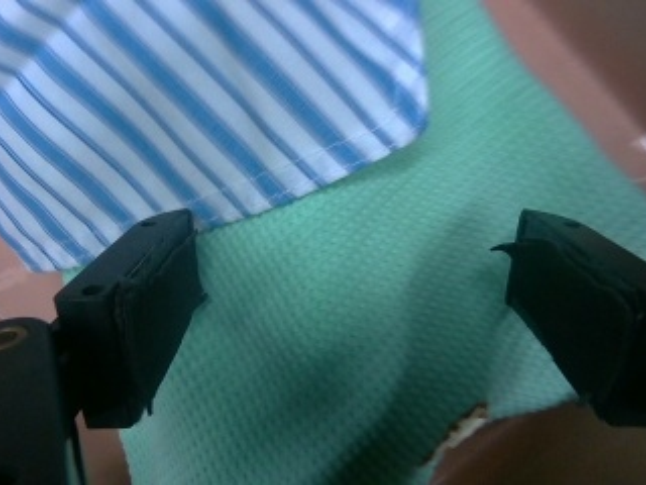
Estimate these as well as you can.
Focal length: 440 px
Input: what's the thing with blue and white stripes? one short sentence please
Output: it's a piece of striped cloth with a stitched hem.
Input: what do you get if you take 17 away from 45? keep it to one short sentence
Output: 45 minus 17 is 28.
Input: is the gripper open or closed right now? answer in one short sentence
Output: the gripper is open, with a wide gap between its black fingers.
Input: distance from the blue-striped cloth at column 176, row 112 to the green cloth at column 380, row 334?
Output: approximately 63 mm
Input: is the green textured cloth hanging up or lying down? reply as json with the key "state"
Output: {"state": "lying down"}
